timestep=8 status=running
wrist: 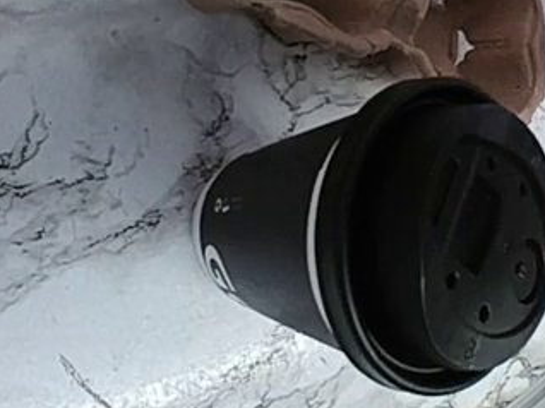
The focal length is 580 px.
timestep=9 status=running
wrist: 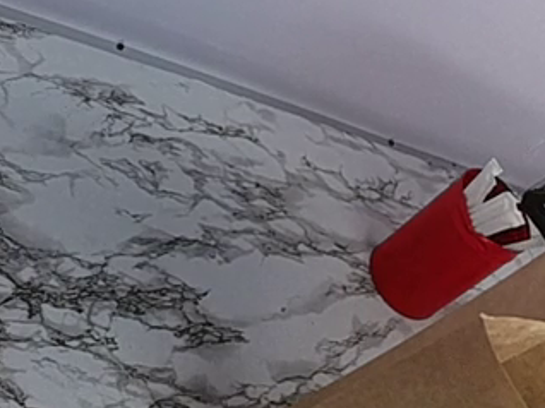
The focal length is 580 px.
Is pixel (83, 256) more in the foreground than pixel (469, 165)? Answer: Yes
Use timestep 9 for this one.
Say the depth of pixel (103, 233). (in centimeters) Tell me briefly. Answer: In camera coordinates, pixel (103, 233) has a depth of 50 centimetres.
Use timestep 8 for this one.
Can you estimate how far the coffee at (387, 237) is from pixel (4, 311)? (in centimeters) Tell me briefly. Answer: As the crow flies, pixel (4, 311) to the coffee at (387, 237) is 14 centimetres.
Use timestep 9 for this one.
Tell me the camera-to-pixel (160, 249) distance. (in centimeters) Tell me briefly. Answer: Relative to the camera, pixel (160, 249) sits at a depth of 53 centimetres.
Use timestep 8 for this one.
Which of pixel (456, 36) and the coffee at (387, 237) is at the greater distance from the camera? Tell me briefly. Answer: Measured from the camera, the farther of pixel (456, 36) and the coffee at (387, 237) is pixel (456, 36).
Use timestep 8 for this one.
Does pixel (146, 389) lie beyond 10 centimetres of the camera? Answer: Yes
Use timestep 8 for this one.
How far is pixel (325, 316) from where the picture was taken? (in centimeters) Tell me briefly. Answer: The estimated depth of pixel (325, 316) from the camera is 14 centimetres.
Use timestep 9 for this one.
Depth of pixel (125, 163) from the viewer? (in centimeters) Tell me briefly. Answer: Measured from the camera, pixel (125, 163) is 56 centimetres away.
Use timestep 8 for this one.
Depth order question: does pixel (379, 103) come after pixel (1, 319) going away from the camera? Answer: No
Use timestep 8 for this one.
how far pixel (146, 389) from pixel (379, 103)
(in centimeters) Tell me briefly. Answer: Measured point to point, pixel (146, 389) and pixel (379, 103) are 15 centimetres apart.
